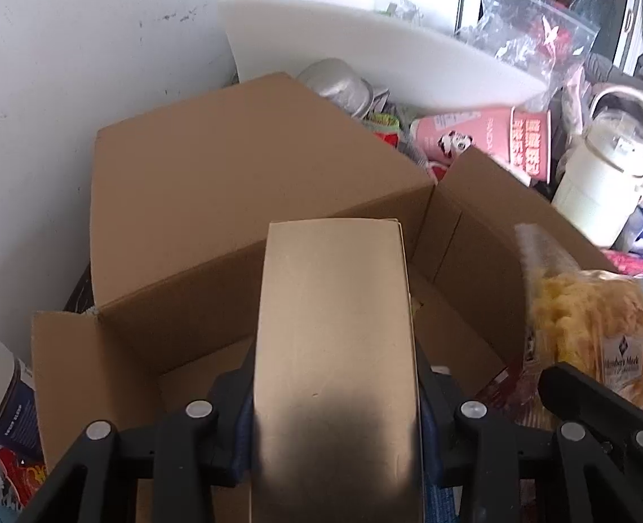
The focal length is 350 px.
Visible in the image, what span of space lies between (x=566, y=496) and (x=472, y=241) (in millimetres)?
198

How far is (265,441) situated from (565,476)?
0.07m

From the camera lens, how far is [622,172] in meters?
0.24

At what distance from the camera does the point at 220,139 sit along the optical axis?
0.862ft

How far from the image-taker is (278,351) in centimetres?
9.2

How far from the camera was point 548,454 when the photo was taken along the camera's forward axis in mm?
60

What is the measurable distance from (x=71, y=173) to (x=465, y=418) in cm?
39.8

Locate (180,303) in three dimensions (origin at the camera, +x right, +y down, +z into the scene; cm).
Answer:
(-7.9, 2.3, 18.2)

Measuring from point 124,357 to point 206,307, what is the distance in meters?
0.06

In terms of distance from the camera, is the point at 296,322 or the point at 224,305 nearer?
the point at 296,322

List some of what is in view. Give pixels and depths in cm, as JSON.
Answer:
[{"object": "plain tan box", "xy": [335, 370], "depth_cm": 8.9}]

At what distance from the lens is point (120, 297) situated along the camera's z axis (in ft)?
0.52

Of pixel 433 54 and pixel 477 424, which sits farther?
pixel 433 54

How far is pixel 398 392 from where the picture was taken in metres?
0.09

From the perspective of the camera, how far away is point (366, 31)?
0.28m

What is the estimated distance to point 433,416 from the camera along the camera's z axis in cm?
7.8

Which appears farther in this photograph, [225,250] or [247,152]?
[247,152]

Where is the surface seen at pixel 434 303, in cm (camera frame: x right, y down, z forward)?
(9.1, 3.4, 26.8)
